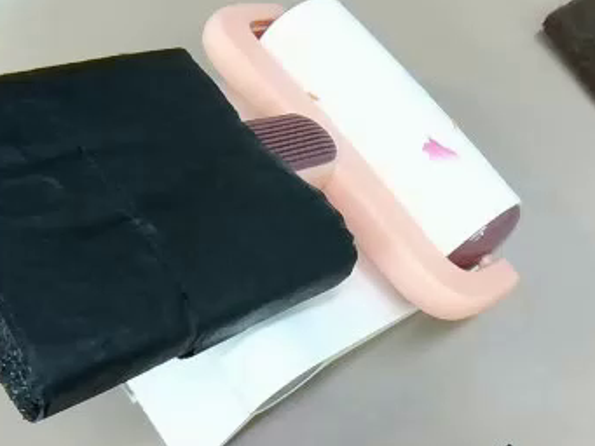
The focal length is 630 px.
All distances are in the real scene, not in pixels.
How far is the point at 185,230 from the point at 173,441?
12.9cm

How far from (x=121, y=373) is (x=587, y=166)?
213 mm

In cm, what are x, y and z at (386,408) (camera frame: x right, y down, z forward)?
(3.4, 7.0, 23.2)

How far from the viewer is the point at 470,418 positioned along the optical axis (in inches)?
8.93

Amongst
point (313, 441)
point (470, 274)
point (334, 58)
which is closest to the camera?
point (470, 274)

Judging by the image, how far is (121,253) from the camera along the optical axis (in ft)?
0.399

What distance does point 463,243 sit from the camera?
18.9 cm

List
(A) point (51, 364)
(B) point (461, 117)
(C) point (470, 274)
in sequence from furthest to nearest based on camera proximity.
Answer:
1. (B) point (461, 117)
2. (C) point (470, 274)
3. (A) point (51, 364)

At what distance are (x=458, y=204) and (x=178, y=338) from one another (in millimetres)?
105

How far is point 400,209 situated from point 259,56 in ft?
0.231

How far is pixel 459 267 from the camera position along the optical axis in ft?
0.654

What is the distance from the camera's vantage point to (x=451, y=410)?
0.229 metres

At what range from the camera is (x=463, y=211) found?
0.622ft

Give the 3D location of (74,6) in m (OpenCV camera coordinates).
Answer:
(-0.113, -0.115, 0.302)

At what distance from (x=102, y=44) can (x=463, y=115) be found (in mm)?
173

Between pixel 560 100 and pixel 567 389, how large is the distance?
0.400 feet

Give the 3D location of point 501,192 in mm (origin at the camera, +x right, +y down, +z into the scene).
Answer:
(65, -10, 196)

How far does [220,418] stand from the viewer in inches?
7.86

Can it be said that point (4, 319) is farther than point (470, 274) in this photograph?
No

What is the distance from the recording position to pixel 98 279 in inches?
4.55

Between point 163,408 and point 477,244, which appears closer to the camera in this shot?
point 477,244

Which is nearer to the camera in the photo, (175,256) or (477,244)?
(175,256)

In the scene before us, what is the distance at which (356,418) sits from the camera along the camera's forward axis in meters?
0.232
